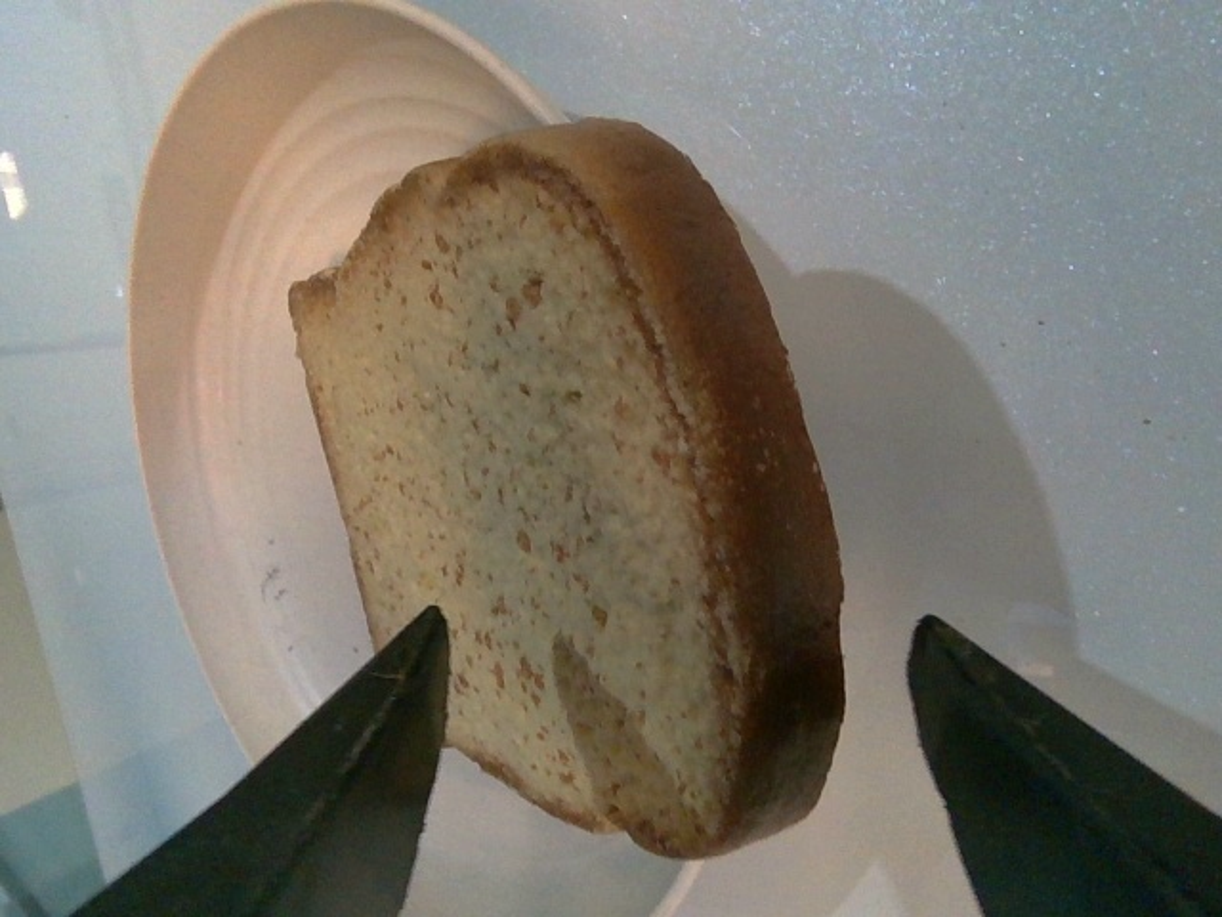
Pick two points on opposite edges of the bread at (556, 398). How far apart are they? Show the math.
True size: about 9.4 cm
Endpoints: (490, 141), (673, 854)
Size in the image = sqrt((673 - 490)^2 + (854 - 141)^2) = 736 px
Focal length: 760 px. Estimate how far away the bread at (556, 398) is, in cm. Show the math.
Depth = focal length * true size / size in the image = 760 * 9.4 / 736 = 9.7 cm
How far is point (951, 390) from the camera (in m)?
0.119
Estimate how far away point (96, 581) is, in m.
0.410
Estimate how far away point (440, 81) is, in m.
0.146
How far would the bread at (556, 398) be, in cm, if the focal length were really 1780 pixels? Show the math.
Depth = focal length * true size / size in the image = 1780 * 9.4 / 736 = 22.7 cm
